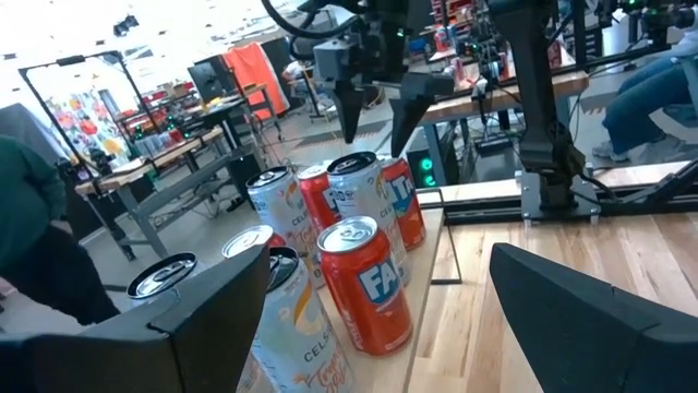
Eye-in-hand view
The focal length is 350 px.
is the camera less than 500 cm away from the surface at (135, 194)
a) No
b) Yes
b)
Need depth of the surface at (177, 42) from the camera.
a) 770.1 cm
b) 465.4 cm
b)
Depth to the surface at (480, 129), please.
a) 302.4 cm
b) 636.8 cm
a)
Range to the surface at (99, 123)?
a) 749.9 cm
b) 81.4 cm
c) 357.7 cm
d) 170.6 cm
c)
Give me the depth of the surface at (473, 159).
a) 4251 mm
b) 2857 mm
b)
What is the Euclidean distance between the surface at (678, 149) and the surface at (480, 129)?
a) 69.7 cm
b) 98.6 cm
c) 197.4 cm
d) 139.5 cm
d)
